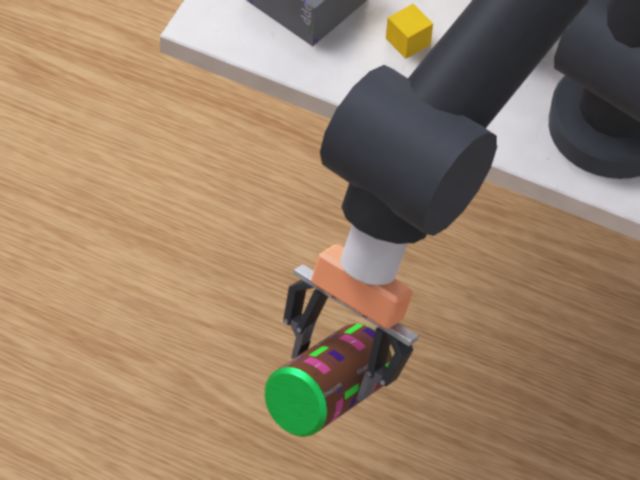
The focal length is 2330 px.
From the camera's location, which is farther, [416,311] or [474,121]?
[416,311]

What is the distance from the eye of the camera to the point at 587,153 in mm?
2341

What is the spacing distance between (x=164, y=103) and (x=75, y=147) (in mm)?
147

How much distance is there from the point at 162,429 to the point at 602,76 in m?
0.96

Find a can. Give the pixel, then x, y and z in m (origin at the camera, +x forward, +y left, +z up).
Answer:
(321, 381), at (2.048, -0.001, -0.124)

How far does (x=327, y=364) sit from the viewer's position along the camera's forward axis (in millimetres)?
2067

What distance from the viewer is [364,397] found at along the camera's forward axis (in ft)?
6.84

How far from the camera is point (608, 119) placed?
2332 mm

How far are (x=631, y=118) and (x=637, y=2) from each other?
144mm

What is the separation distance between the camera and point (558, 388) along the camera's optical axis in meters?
3.06

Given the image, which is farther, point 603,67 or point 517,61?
point 603,67

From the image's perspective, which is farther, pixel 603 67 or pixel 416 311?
pixel 416 311

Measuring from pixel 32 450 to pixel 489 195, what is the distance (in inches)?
29.06

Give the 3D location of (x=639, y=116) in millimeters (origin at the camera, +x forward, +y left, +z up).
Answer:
(2276, -312, 121)

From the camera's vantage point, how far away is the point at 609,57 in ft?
7.42

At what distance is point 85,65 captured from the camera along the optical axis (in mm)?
3348

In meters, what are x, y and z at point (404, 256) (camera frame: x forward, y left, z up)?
(3.175, -0.115, -0.022)

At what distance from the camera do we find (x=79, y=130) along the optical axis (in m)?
3.28
